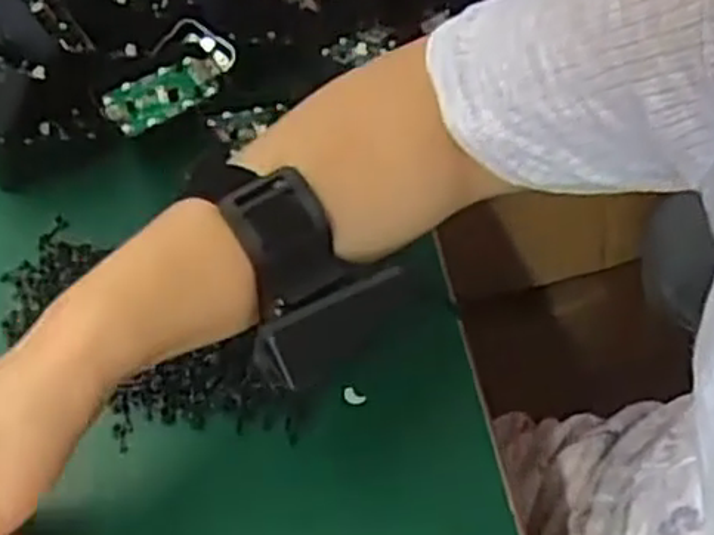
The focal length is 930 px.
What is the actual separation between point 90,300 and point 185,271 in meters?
0.036

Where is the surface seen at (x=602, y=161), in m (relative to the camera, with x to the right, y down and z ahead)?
(0.090, -0.039, 0.345)

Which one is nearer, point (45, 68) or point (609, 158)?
point (609, 158)

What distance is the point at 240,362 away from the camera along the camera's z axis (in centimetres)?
42.8

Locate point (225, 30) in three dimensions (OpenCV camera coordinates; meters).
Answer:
(-0.076, -0.138, 0.536)

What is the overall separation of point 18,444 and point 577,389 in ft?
2.049

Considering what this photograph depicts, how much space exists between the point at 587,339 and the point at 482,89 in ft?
1.722

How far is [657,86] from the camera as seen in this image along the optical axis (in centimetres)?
29.2

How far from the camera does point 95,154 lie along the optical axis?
20.25 inches

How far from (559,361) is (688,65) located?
0.579 m

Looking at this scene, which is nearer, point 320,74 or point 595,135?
point 595,135

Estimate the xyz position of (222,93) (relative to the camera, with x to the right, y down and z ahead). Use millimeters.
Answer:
(-73, -95, 504)

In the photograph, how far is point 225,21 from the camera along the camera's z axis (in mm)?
533

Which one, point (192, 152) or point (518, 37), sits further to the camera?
point (192, 152)

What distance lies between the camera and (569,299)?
2.666 feet

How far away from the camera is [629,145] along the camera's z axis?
32.6cm

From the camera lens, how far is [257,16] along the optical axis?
53.2 centimetres

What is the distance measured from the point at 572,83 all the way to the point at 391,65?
0.101 meters

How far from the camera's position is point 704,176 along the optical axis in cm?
31.0

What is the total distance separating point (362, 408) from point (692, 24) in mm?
224

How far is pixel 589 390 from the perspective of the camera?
85.4 cm
